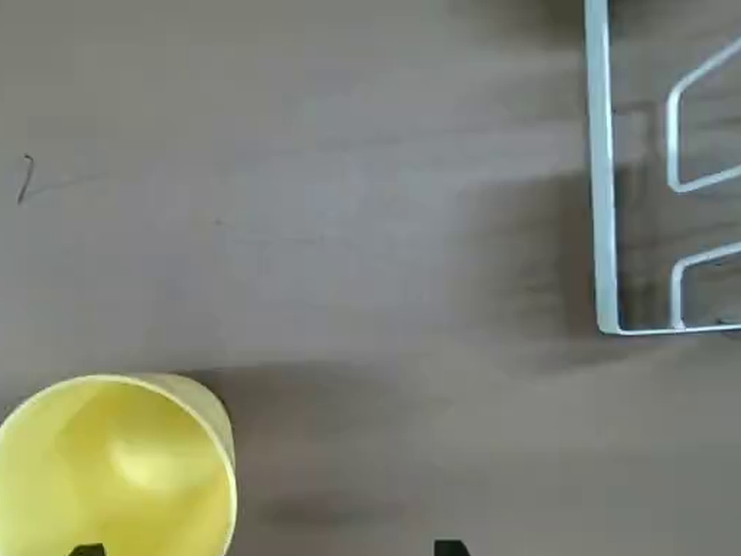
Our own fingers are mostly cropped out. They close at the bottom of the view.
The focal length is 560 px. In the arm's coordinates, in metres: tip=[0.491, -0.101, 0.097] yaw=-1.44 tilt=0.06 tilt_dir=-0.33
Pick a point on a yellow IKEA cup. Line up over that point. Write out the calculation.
Yellow IKEA cup: at (107, 493)
Spot straight below the gripper: (282, 460)
Error right in the picture ≈ -0.070 m
Error up in the picture ≈ -0.007 m
Picture right, in the arm's axes = (cos(yaw), sin(yaw)) = (cos(-1.44), sin(-1.44)) = (0.130, -0.991)
Picture up, in the arm's axes = (-sin(yaw), cos(yaw)) = (0.991, 0.130)
Move = error right × picture right + error up × picture up = -0.070 × (0.130, -0.991) + (-0.007) × (0.991, 0.130) = (-0.016, 0.068) m
Target = tip + move = (0.491, -0.101) + (-0.016, 0.068) = (0.475, -0.033) m
Distance to move = √((-0.016)² + 0.068²) = 0.070 m
Lined up before moving (within 0.02 m)? 0.070 ≥ 0.02, so no
